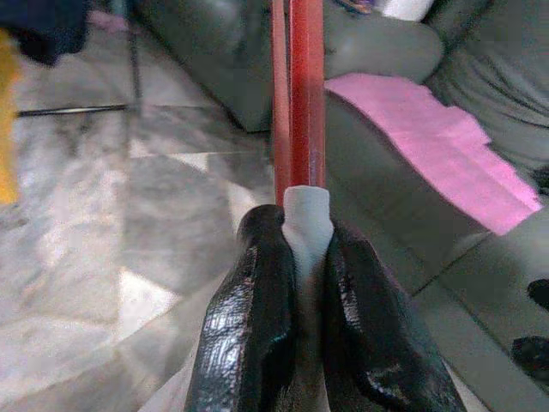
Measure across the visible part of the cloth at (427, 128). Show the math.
Real span ≈ 53.2 cm
Edges: (369, 74), (524, 218)
Apparent span = √((524 − 369)² + (218 − 74)²) = 212 px
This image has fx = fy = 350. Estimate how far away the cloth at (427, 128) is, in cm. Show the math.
Depth = focal length × real span / apparent span = 350 × 53.2 / 212 = 87.8 cm
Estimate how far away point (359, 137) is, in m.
0.856
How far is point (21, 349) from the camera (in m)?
0.658
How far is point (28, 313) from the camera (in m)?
0.704
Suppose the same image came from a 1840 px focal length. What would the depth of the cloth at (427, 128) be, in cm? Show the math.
Depth = focal length × real span / apparent span = 1840 × 53.2 / 212 = 461.7 cm
